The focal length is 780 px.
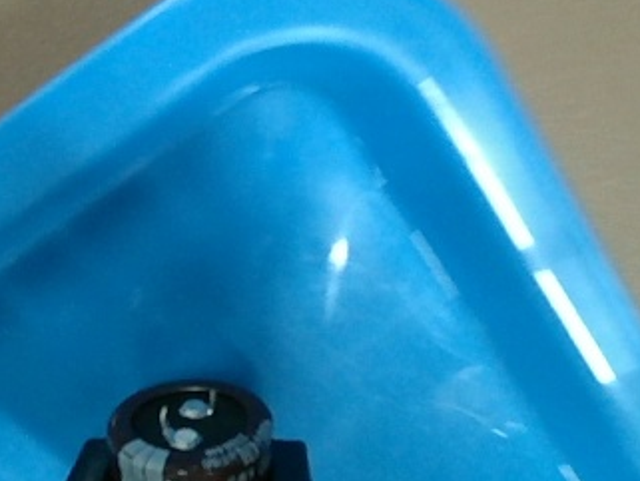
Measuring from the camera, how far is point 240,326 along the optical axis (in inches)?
6.39

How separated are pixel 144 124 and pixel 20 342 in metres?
0.063

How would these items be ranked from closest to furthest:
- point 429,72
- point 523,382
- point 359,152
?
point 429,72, point 359,152, point 523,382

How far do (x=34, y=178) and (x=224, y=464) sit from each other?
2.21 inches

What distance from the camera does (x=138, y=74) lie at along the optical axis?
0.378ft

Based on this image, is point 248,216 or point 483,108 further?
point 248,216

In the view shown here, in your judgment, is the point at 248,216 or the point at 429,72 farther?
the point at 248,216

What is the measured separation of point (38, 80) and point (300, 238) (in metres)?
0.060

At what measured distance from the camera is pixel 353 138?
0.501 ft

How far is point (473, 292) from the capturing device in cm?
16.4

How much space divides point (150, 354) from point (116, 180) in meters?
0.038

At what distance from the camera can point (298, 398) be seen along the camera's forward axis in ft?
0.559

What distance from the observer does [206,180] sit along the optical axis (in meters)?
0.151

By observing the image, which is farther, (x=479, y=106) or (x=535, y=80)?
(x=535, y=80)

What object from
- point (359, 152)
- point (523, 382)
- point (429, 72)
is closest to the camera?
point (429, 72)

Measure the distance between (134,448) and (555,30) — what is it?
112mm

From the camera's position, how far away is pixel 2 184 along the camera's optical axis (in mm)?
116

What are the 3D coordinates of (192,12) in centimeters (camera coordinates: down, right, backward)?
(-3.4, -1.9, -11.4)

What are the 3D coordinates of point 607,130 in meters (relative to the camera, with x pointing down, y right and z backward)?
(-0.023, 0.059, -0.165)

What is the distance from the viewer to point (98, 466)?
0.144 metres

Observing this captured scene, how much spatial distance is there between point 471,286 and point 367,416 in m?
0.038

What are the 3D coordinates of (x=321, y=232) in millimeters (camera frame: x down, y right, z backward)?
(-2, 0, -159)

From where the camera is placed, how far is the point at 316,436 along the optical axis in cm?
17.5
